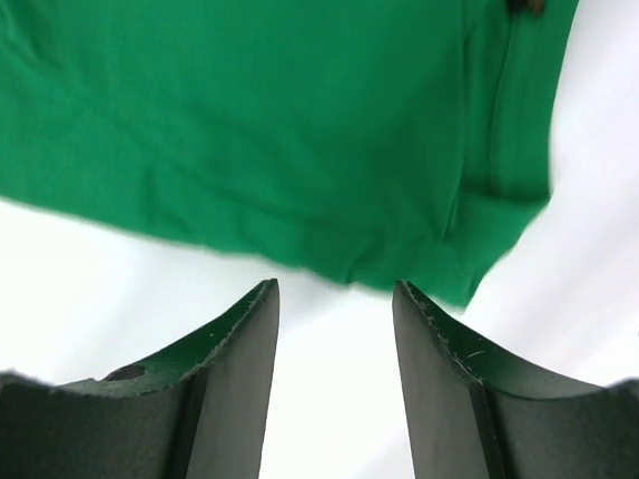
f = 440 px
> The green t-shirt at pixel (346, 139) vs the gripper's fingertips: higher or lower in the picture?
The green t-shirt at pixel (346, 139) is higher in the picture.
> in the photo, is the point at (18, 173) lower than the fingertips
No.
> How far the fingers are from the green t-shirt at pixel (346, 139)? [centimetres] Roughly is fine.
8 cm in a straight line.
